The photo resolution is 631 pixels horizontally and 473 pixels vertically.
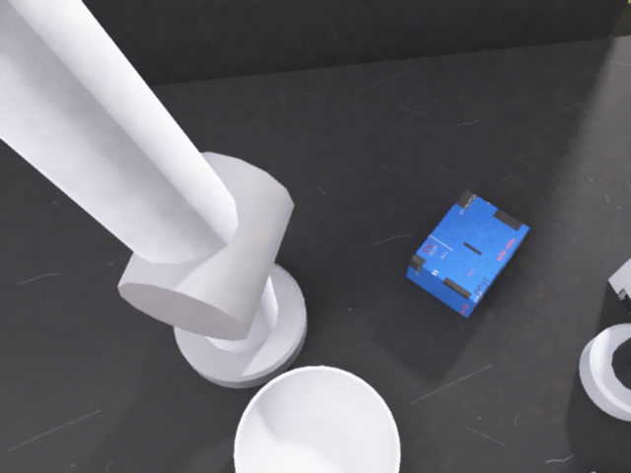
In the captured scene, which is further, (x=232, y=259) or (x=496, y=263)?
(x=496, y=263)

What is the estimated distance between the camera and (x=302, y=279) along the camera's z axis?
64.0 centimetres

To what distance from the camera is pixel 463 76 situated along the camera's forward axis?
756 millimetres

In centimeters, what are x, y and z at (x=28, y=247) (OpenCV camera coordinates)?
(-31.9, 1.3, 66.8)

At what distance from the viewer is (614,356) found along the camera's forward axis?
1.809 ft

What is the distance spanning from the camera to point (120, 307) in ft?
2.074

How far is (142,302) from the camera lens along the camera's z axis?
1.434 feet

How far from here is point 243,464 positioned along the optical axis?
52.9 cm

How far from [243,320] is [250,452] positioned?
0.618ft

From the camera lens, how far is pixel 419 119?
2.390ft

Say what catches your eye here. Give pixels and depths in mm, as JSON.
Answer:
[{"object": "box", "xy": [466, 252], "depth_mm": 598}]

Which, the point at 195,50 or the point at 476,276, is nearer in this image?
the point at 476,276

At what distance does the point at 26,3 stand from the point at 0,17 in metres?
0.012

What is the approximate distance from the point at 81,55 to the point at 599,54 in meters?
0.691

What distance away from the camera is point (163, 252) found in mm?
385

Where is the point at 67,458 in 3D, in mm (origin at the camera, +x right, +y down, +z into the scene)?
(-233, 209, 566)

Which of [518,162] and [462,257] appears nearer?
[462,257]

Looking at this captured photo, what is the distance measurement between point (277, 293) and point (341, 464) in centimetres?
17.1
